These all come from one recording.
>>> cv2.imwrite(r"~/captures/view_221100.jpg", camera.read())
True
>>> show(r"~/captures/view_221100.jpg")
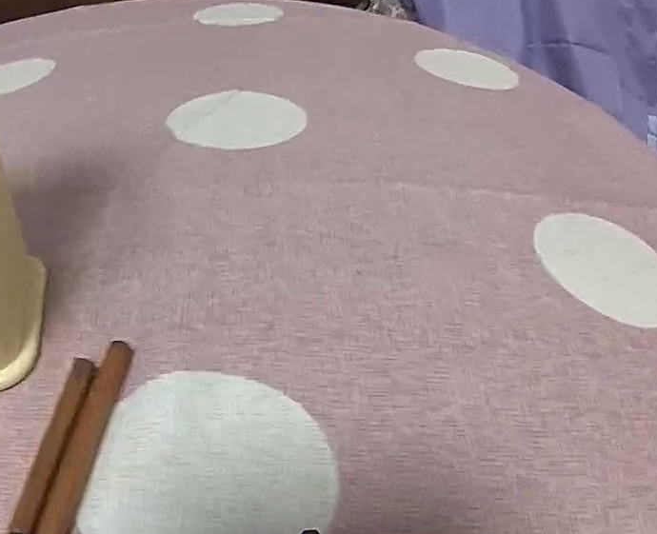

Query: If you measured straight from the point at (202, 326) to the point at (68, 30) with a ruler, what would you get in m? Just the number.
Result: 0.369
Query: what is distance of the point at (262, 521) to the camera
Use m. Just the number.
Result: 0.134
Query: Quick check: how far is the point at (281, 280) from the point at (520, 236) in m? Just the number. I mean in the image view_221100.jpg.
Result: 0.104
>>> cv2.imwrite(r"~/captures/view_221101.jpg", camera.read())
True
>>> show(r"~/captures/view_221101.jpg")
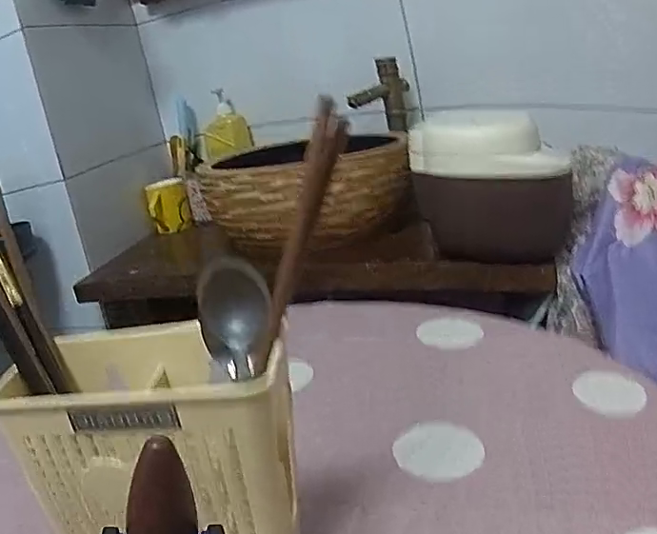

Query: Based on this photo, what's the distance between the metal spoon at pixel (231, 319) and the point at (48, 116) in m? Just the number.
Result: 0.847
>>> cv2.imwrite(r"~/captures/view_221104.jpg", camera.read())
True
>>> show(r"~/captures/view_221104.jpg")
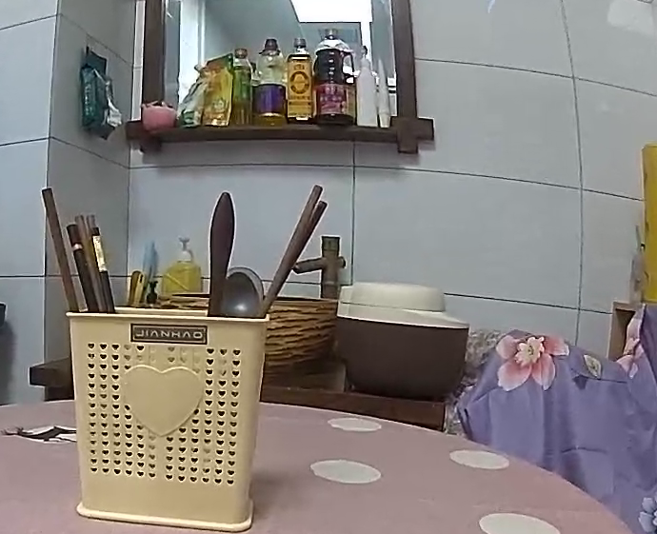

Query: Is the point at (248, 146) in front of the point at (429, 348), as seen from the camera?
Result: Nope.
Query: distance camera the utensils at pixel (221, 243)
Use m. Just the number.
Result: 0.390
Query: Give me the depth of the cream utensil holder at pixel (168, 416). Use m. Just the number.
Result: 0.382
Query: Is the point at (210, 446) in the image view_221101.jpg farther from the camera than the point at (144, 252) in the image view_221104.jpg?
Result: Nope.
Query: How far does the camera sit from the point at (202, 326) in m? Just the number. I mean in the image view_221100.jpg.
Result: 0.182
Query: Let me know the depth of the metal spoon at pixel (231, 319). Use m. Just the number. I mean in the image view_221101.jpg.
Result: 0.272
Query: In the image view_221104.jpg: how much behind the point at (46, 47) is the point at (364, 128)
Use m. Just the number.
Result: 0.261
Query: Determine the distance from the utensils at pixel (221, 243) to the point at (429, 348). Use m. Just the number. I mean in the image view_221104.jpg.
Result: 0.622
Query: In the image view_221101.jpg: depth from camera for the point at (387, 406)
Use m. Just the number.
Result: 0.482
